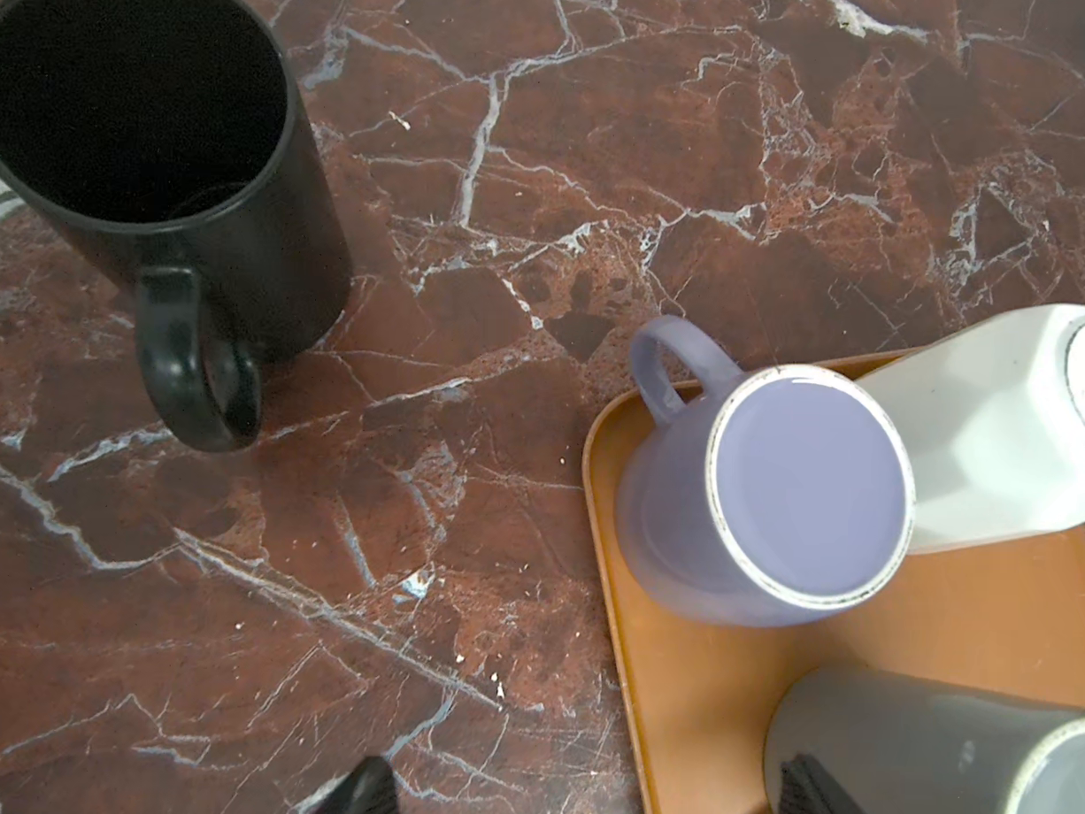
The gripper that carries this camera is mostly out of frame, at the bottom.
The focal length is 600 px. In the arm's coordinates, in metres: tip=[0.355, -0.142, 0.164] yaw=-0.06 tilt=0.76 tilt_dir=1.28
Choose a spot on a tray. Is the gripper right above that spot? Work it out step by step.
Tray: at (1020, 617)
Spot straight below the gripper: (503, 694)
Gap right in the image ~ 0.254 m
Gap up in the image ~ 0.027 m
Image right, in the arm's axes = (cos(yaw), sin(yaw)) = (cos(-0.06), sin(-0.06)) = (0.998, -0.060)
Image up, in the arm's axes = (-sin(yaw), cos(yaw)) = (0.060, 0.998)
Move = gap right * image right + gap up * image up = 0.254 * (0.998, -0.060) + 0.027 * (0.060, 0.998) = (0.255, 0.012) m
Goal = tip + move = (0.355, -0.142) + (0.255, 0.012) = (0.610, -0.130) m
Length of the move = sqrt(0.255**2 + 0.012**2) = 0.255 m
Lined up (within 0.02 m)? 0.255 >= 0.02, so no
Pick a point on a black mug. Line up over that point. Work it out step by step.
Black mug: at (129, 89)
Spot straight below the gripper: (503, 694)
Gap right in the image ~ -0.135 m
Gap up in the image ~ 0.186 m
Image right, in the arm's axes = (cos(yaw), sin(yaw)) = (cos(-0.06), sin(-0.06)) = (0.998, -0.060)
Image up, in the arm's axes = (-sin(yaw), cos(yaw)) = (0.060, 0.998)
Move = gap right * image right + gap up * image up = -0.135 * (0.998, -0.060) + 0.186 * (0.060, 0.998) = (-0.124, 0.194) m
Goal = tip + move = (0.355, -0.142) + (-0.124, 0.194) = (0.231, 0.052) m
Length of the move = sqrt((-0.124)**2 + 0.194**2) = 0.230 m
Lined up already (within 0.02 m)? 0.230 >= 0.02, so no
